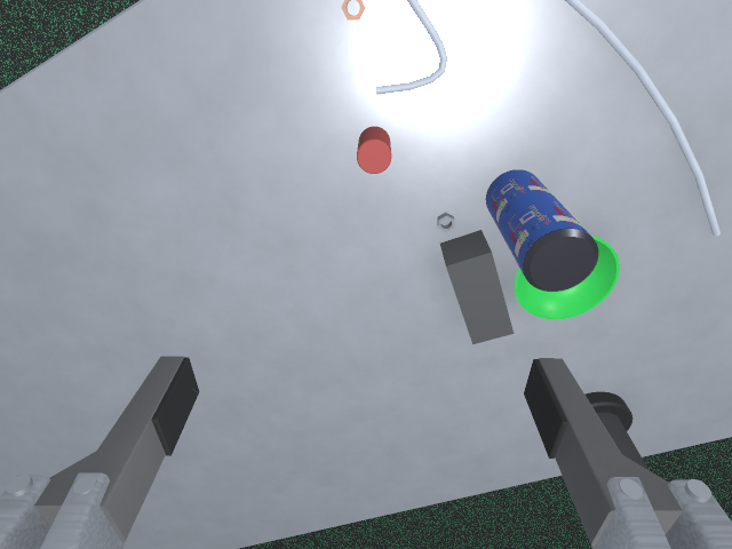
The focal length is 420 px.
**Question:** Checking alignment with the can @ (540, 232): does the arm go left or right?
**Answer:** Right, that's it.

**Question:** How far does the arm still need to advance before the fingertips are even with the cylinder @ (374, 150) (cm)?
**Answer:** Approximately 25.2 centimeters.

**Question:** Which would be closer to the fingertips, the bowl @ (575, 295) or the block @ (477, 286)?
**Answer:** It would be the block.

